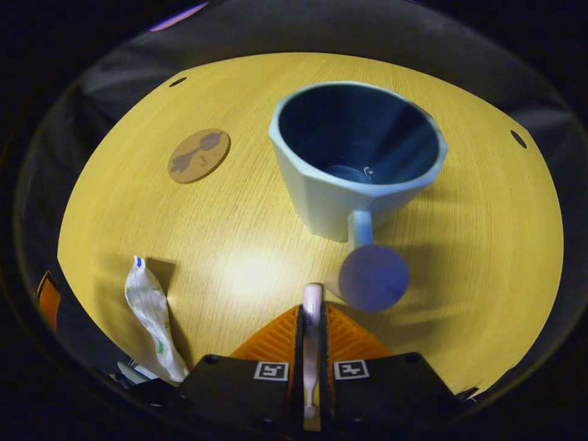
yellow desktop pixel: x=237, y=233
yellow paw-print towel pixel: Not found
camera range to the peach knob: Not in the image
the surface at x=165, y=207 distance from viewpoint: 183 millimeters
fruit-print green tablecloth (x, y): No fruit-print green tablecloth in view
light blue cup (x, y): x=357, y=162
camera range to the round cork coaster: 195 millimeters
